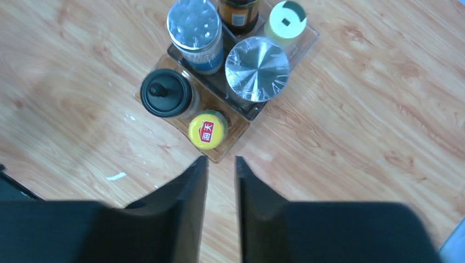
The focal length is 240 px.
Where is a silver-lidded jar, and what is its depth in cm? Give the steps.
Pixel: (192, 21)
Edges: (171, 39), (221, 35)
Size in the image = √((221 - 171)² + (39 - 35)²) = 50 px
Actual size ≈ 5.4 cm
Distance from the camera = focal length × actual size / size in the image = 240 × 5.4 / 50 = 25.9 cm
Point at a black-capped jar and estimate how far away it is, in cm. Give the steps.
Pixel: (170, 98)
Edges: (170, 69), (170, 117)
Size in the image = 117 - 69 = 48 px
Actual size ≈ 5.9 cm
Distance from the camera = focal length × actual size / size in the image = 240 × 5.9 / 48 = 29.5 cm
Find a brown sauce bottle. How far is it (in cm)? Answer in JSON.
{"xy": [238, 11], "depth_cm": 31.0}
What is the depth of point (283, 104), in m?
0.41
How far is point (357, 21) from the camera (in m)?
0.40
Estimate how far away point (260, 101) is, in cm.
25.1
